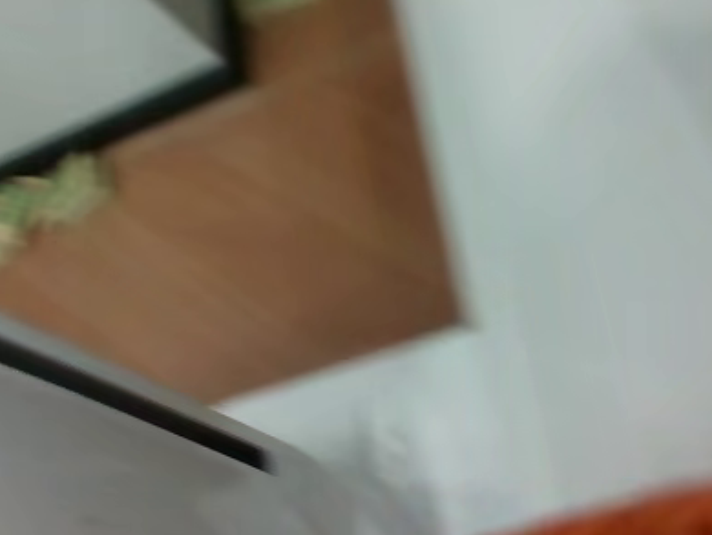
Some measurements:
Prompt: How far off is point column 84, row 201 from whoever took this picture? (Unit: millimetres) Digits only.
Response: 469

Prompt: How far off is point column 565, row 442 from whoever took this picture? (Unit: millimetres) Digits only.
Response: 287

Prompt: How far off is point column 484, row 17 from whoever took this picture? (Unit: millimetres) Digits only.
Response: 343

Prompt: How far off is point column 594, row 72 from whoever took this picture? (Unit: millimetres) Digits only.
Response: 315

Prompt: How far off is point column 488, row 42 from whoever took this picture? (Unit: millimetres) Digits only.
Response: 339

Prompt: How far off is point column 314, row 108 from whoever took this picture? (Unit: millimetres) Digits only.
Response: 404

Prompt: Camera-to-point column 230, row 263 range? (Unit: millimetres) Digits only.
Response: 402

